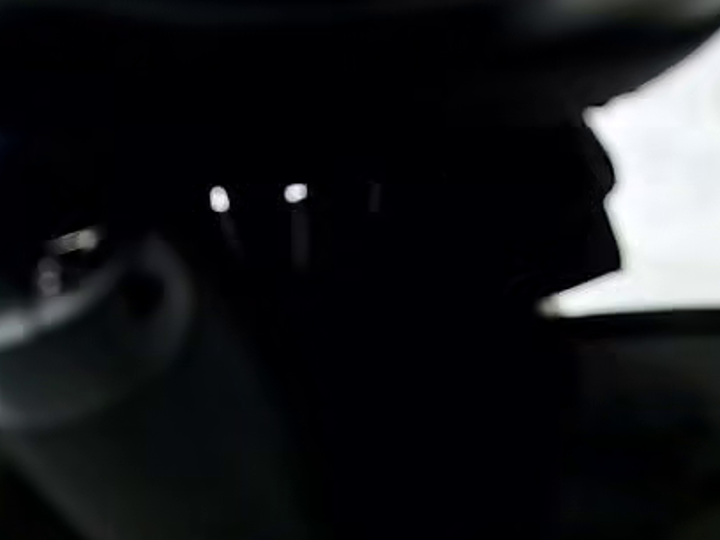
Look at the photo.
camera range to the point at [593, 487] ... 3.7 inches
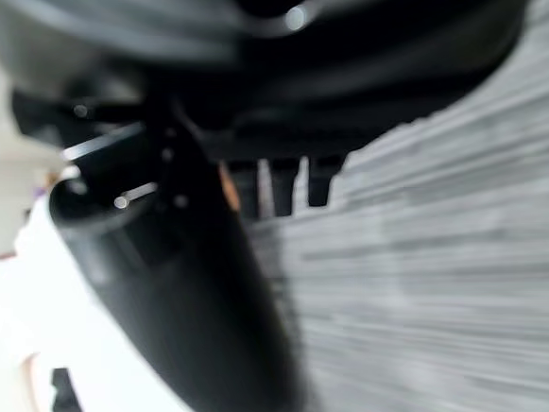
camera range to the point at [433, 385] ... 30.8 inches
